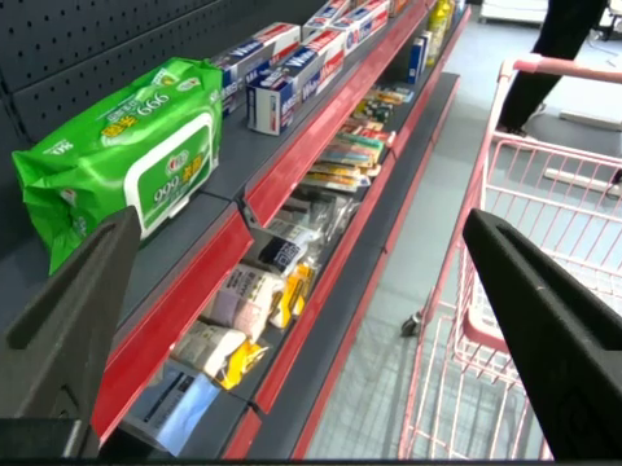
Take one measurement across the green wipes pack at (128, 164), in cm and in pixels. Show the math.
True size ≈ 19.0 cm
Edges: (32, 222), (221, 110)
Apparent size = √((221 - 32)² + (222 - 110)²) = 220 px
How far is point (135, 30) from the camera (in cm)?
67.7
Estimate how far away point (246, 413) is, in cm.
69.9
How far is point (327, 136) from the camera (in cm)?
57.1
